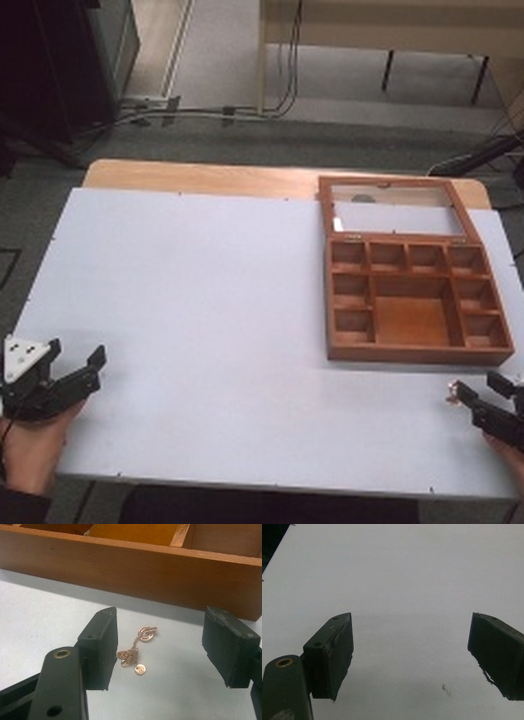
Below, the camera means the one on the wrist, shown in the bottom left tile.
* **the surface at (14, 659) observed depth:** 14 cm.
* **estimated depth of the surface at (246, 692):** 10 cm.
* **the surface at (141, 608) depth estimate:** 15 cm.
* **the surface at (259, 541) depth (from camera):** 13 cm.
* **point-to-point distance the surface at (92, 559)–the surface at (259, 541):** 13 cm.
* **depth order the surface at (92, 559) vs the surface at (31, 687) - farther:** The surface at (92, 559).
